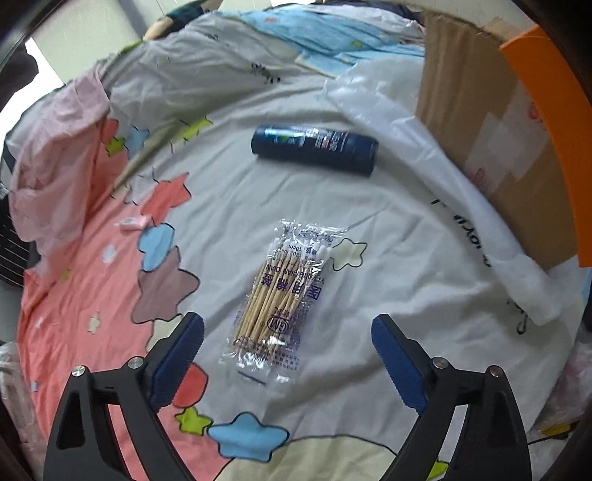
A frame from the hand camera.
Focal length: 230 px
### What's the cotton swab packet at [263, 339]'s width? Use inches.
1.9 inches wide.

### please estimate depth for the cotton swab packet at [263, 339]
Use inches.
Approximately 6.4 inches.

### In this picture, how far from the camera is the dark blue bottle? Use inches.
The depth is 7.6 inches.

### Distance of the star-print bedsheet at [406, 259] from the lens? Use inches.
I'd say 6.4 inches.

